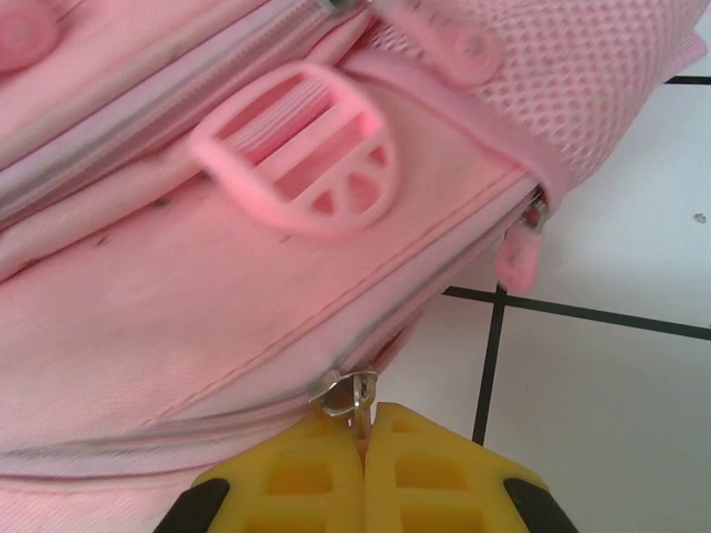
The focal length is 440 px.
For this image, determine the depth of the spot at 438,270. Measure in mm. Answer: 96mm
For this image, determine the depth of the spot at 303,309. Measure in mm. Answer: 88mm
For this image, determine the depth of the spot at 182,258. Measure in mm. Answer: 86mm
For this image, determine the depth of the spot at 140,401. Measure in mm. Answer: 81mm
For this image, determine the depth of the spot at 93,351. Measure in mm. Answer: 81mm
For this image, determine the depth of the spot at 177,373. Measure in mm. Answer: 82mm
